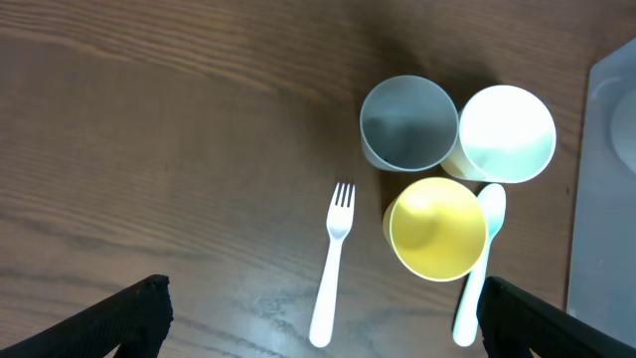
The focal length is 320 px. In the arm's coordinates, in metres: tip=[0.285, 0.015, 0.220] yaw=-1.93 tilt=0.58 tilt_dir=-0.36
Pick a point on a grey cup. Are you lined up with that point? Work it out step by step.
Grey cup: pixel (409, 122)
Spot straight below the gripper: (318, 240)
Gap right in the picture ≈ 0.090 m
Gap up in the picture ≈ 0.117 m
Picture right, in the arm's axes = (cos(yaw), sin(yaw)) = (cos(-1.93), sin(-1.93)) = (-0.352, -0.936)
Picture up, in the arm's axes = (-sin(yaw), cos(yaw)) = (0.936, -0.352)
Move = gap right × picture right + gap up × picture up = 0.090 × (-0.352, -0.936) + 0.117 × (0.936, -0.352) = (0.078, -0.125) m
New position = tip + move = (0.285, 0.015) + (0.078, -0.125) = (0.363, -0.110) m
Distance to move = √(0.078² + (-0.125)²) = 0.147 m
Lined up (within 0.02 m)? 0.147 ≥ 0.02, so no
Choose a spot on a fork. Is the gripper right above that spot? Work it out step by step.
Fork: pixel (341, 208)
Spot straight below the gripper: (318, 240)
Gap right in the picture ≈ 0.022 m
Gap up in the picture ≈ 0.032 m
Picture right, in the arm's axes = (cos(yaw), sin(yaw)) = (cos(-1.93), sin(-1.93)) = (-0.352, -0.936)
Picture up, in the arm's axes = (-sin(yaw), cos(yaw)) = (0.936, -0.352)
Move = gap right × picture right + gap up × picture up = 0.022 × (-0.352, -0.936) + 0.032 × (0.936, -0.352) = (0.022, -0.032) m
New position = tip + move = (0.285, 0.015) + (0.022, -0.032) = (0.307, -0.017) m
Distance to move = √(0.022² + (-0.032)²) = 0.039 m
Lined up (within 0.02 m)? 0.039 ≥ 0.02, so no
